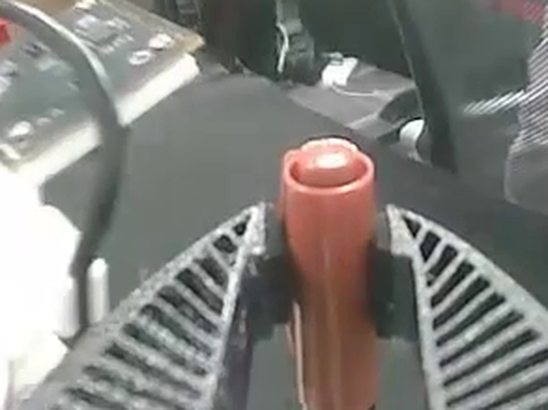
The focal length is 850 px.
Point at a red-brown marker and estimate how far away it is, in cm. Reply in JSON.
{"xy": [326, 203], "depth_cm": 12.2}
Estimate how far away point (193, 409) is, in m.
0.091
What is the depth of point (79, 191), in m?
0.639
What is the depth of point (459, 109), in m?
0.780
